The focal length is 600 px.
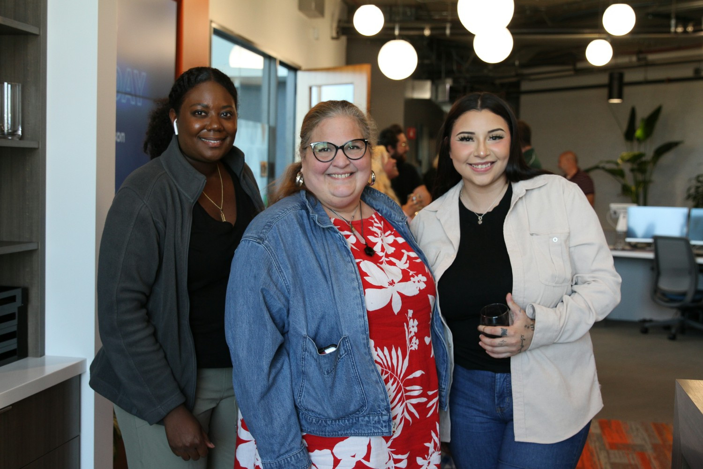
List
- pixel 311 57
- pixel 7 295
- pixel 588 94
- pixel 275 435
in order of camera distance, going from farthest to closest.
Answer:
1. pixel 588 94
2. pixel 311 57
3. pixel 7 295
4. pixel 275 435

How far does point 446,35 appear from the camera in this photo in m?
8.10

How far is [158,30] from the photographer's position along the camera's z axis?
12.4ft

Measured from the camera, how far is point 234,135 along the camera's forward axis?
190 centimetres

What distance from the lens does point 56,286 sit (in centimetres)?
215

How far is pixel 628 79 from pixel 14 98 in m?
11.6

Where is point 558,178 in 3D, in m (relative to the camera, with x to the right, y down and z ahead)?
(0.64, -0.17, 1.87)

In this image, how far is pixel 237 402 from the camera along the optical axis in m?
1.49

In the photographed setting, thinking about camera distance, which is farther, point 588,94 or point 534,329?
point 588,94

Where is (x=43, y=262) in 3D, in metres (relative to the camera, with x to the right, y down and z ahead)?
(-1.09, 0.10, 2.14)

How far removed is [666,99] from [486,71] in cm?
329

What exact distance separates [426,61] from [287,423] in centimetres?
1001

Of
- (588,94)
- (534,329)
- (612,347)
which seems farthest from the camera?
(588,94)

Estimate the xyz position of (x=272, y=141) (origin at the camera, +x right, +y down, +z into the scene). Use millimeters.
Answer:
(-863, -1010, 6551)

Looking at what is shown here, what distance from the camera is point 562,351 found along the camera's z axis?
5.91 ft

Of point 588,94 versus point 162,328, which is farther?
point 588,94

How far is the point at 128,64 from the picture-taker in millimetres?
3479

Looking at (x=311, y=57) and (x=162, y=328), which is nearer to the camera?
(x=162, y=328)

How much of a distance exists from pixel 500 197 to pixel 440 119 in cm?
1314

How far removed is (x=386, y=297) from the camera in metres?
1.57

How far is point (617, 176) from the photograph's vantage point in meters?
11.3

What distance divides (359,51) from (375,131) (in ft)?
27.1

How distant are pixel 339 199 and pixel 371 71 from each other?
357 inches
